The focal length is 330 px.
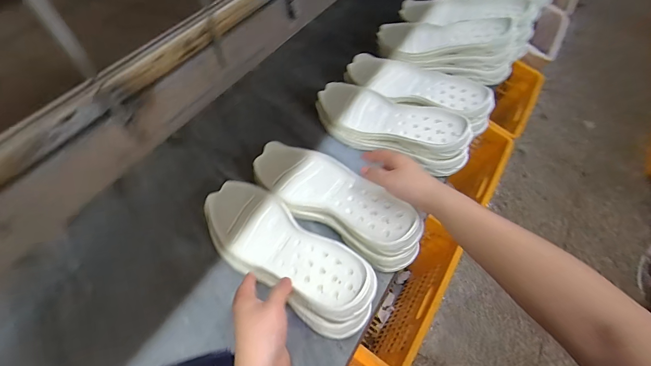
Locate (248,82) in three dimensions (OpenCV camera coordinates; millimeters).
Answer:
(-189, -247, 811)

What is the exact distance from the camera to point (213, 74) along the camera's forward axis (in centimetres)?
19.6

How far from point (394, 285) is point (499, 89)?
126.8cm

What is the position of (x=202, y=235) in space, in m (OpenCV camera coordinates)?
(-0.205, 0.088, 0.552)

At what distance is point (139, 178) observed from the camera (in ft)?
2.059

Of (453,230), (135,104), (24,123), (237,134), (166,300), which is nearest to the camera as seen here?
(24,123)

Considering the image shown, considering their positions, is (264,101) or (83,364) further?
(264,101)

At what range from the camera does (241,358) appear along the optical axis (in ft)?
1.040

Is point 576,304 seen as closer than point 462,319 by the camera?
Yes

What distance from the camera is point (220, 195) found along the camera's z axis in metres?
0.553

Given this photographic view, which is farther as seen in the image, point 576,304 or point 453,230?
point 453,230

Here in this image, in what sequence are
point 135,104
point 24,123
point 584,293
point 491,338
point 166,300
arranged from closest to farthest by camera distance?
point 24,123
point 135,104
point 584,293
point 166,300
point 491,338

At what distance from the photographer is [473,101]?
626mm

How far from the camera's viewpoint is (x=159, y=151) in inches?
26.56

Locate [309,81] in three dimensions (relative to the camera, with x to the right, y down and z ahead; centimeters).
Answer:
(-4.0, -24.8, 81.1)

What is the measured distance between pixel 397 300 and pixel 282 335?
1023 mm

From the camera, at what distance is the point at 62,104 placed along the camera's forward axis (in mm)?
142

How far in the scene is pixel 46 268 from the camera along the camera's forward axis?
53.4 centimetres

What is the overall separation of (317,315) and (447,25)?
2.453 ft

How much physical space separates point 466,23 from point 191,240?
76.2cm

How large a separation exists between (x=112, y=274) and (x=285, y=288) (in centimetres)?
31.8

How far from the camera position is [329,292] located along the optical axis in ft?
1.405

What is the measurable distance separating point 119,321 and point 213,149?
342 millimetres
